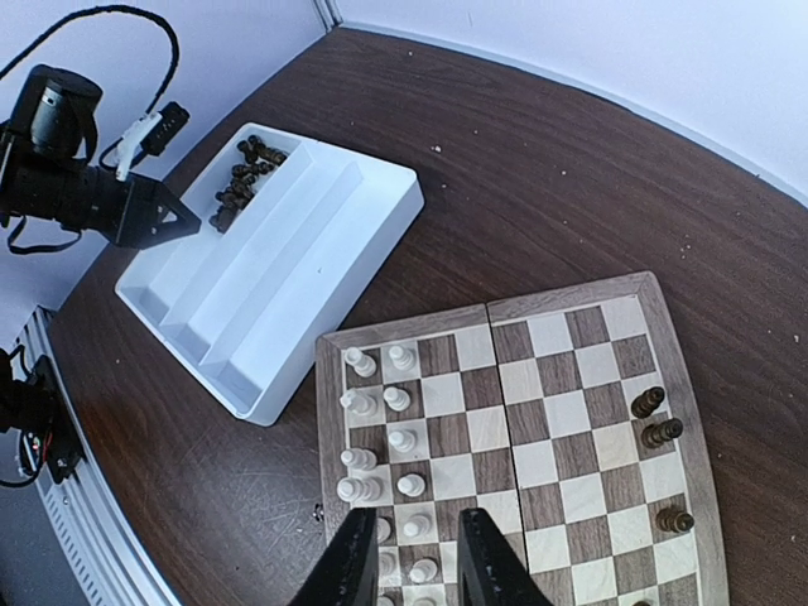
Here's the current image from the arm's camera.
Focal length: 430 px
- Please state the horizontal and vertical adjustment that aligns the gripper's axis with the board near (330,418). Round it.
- Go 0.06 m left and 0.13 m down.
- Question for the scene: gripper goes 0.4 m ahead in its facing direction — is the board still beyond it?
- Nope
